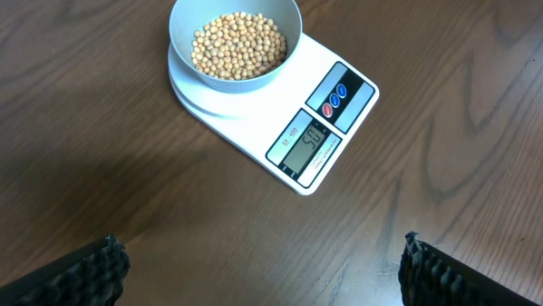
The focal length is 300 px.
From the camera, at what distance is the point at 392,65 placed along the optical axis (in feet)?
1.195

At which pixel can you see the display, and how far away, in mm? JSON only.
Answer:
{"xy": [302, 140], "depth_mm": 307}

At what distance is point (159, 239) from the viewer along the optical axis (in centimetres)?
28.8

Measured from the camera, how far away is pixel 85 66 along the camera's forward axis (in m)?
0.336

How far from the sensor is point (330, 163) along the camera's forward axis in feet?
1.006

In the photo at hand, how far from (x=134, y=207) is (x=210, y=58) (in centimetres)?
16.9

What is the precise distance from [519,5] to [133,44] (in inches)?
20.24

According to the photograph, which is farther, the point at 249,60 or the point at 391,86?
the point at 391,86

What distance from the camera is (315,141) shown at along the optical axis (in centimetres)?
31.0

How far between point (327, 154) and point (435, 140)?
0.134 m

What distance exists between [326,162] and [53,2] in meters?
0.387

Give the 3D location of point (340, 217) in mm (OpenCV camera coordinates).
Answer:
(71, 67, 306)

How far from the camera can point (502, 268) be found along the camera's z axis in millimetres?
304

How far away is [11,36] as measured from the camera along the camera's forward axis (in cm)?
34.0

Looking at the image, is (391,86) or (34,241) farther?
(391,86)

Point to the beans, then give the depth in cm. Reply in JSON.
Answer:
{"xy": [238, 45], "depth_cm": 30.0}

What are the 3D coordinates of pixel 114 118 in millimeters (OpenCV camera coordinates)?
(-174, -38, 321)

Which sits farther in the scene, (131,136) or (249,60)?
(131,136)

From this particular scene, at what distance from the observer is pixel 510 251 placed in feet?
1.014
